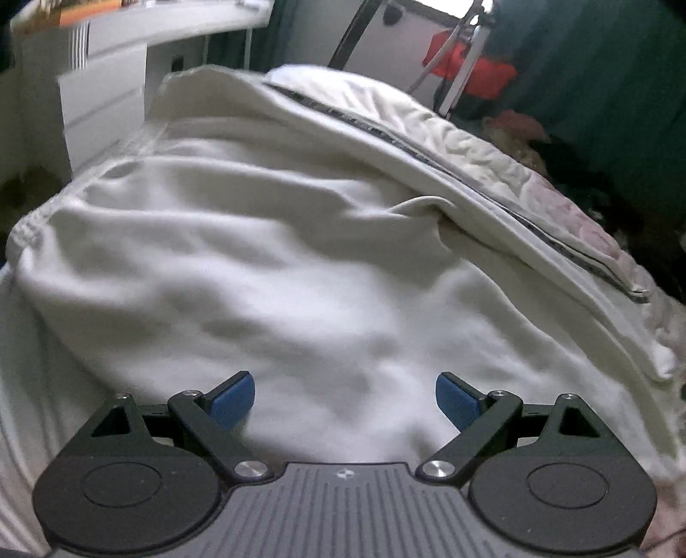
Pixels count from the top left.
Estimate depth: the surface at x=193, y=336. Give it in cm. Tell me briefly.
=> Maybe 17.6 cm.
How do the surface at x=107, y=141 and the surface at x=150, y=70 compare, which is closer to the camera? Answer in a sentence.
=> The surface at x=107, y=141 is closer.
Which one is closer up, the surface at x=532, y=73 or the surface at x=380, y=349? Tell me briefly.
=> The surface at x=380, y=349.
